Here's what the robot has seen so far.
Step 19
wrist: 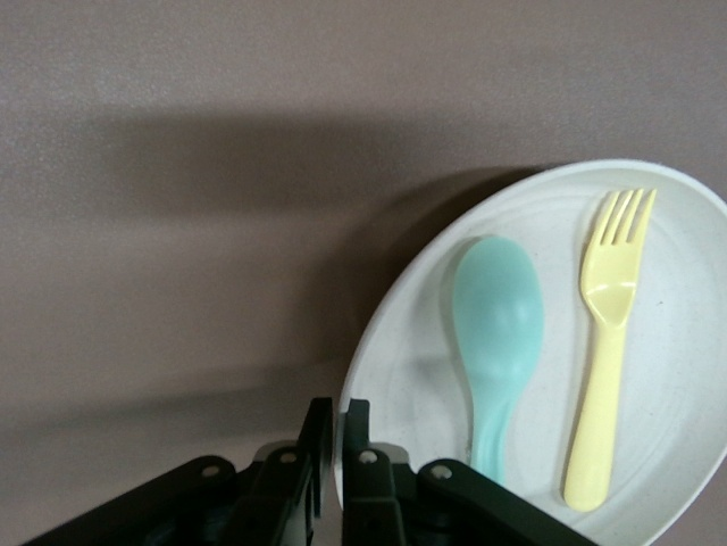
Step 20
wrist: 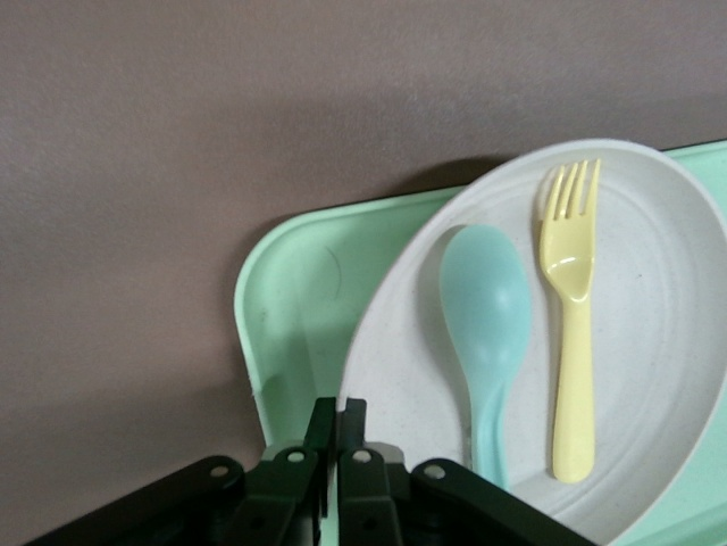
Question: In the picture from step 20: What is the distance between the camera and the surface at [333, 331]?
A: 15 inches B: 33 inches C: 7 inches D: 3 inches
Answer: C

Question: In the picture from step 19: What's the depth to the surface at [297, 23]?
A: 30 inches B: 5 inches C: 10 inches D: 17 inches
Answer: B

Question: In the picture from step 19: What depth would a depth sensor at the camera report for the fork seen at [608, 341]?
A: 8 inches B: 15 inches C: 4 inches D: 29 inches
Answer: A

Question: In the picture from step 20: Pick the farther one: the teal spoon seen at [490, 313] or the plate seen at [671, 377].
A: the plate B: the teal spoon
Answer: A

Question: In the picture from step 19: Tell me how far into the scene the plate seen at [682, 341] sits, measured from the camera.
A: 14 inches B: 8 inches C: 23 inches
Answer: B

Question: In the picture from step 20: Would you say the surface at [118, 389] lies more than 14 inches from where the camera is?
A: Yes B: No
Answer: B

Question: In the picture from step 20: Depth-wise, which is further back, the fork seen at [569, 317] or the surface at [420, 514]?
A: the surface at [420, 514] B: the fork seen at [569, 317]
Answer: B

